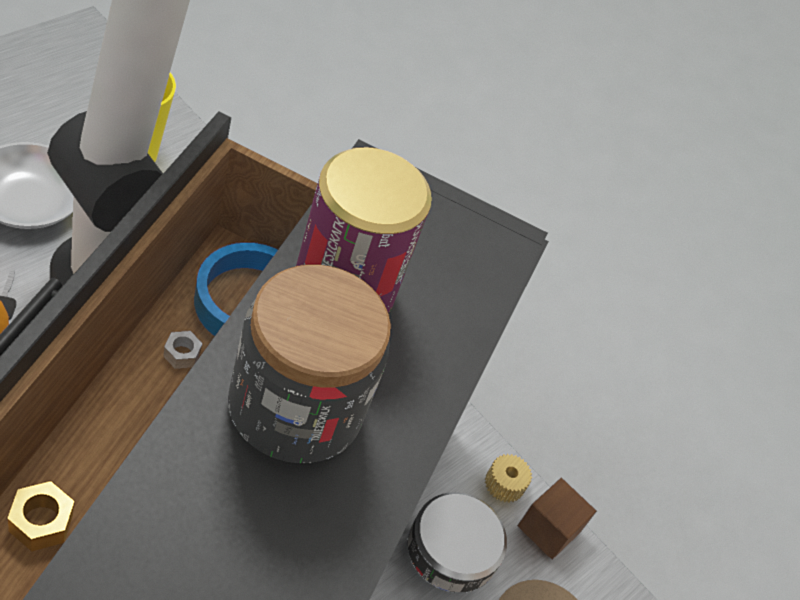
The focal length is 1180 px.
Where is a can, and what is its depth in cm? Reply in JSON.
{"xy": [457, 542], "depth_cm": 103.0}
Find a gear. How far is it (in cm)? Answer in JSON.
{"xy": [508, 478], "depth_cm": 109.7}
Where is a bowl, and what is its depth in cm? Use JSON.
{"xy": [31, 187], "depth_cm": 119.9}
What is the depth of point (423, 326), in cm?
83.5
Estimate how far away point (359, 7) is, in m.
2.569
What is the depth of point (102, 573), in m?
0.670
